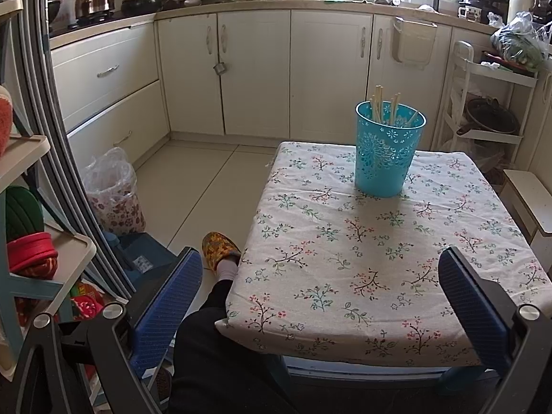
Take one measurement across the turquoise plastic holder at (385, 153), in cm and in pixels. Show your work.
Physical size ~ 10.8 cm
Opposite edges: (356, 147), (414, 153)
Size in the image = sqrt((414 - 356)**2 + (153 - 147)**2) = 58 px
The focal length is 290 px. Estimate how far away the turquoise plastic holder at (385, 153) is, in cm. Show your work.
Depth = focal length * physical size / size in the image = 290 * 10.8 / 58 = 54.0 cm
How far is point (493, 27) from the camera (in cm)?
106.0
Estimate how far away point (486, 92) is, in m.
1.191
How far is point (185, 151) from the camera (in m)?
1.515
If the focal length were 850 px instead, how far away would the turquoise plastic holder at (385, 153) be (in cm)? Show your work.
Depth = focal length * physical size / size in the image = 850 * 10.8 / 58 = 158.3 cm
